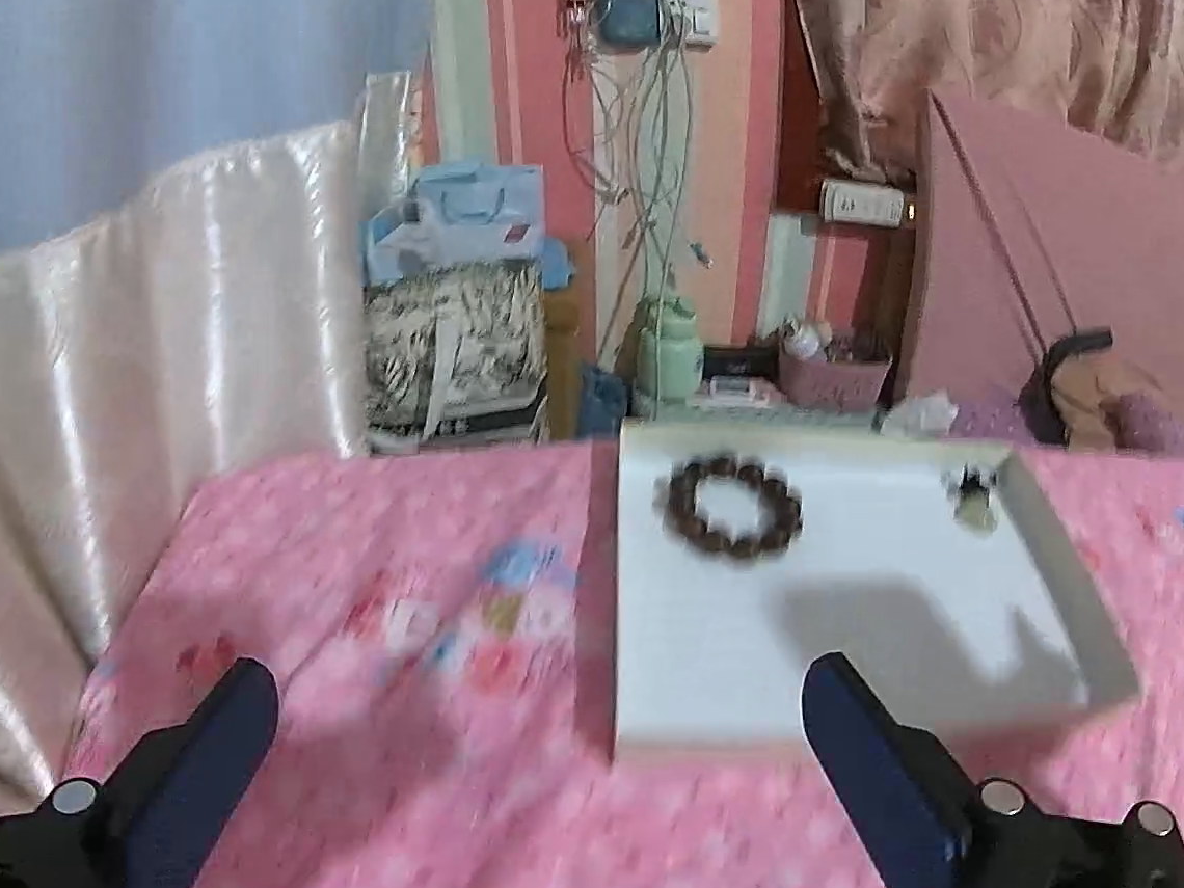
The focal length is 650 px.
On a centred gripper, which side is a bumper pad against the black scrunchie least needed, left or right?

Left

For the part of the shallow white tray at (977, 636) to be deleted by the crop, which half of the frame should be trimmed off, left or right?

Right

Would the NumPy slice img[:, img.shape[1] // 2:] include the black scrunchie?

Yes

